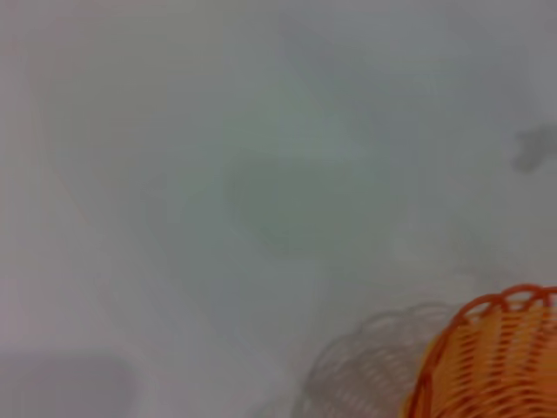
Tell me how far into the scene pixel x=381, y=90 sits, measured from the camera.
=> It's about 381 mm away.
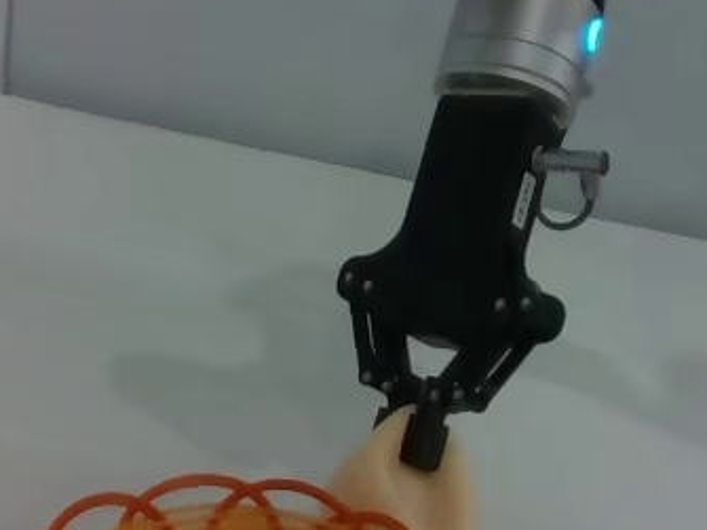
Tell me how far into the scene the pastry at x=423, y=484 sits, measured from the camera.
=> It's about 495 mm away.
